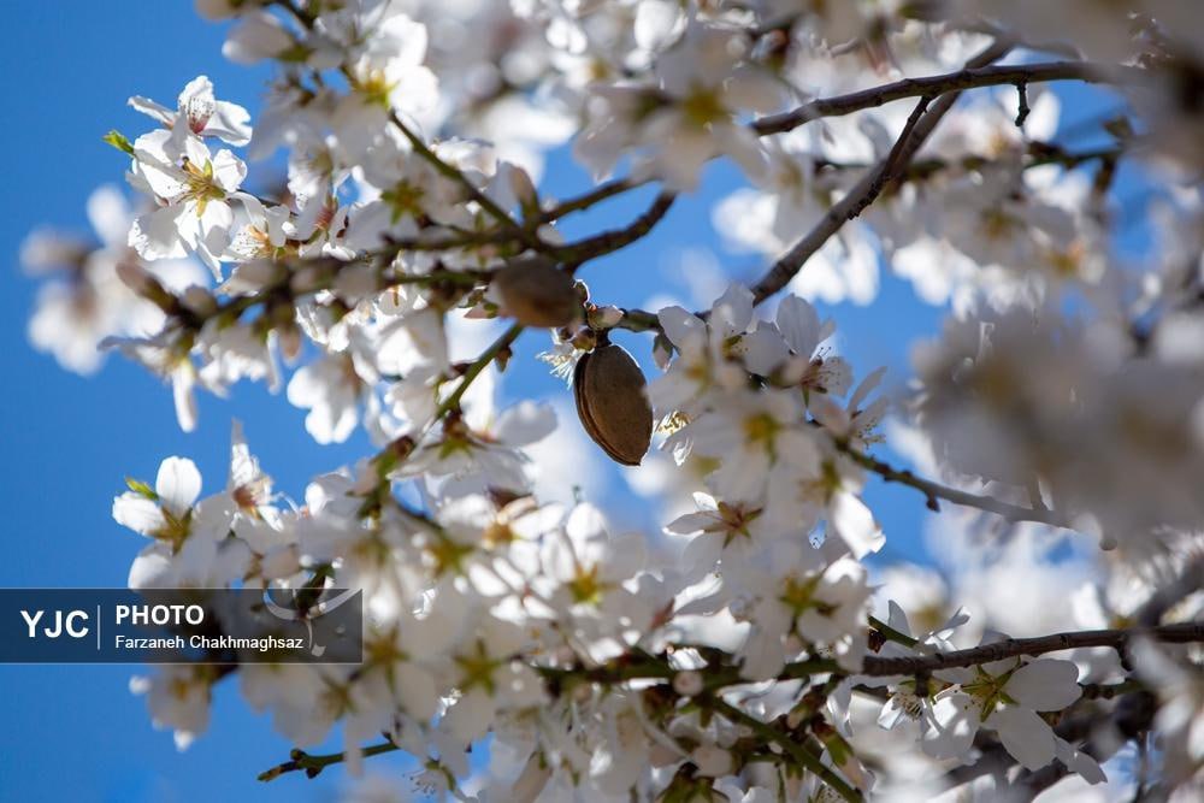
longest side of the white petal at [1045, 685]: 1.9 centimetres.
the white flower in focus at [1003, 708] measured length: 4.2 centimetres.
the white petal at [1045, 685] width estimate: 1.3 centimetres.
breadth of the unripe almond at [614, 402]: 2.0 centimetres.
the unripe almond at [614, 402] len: 3.5 centimetres.
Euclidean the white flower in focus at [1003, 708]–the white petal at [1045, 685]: 1.3 centimetres.
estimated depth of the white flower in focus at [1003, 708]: 48.2 centimetres.
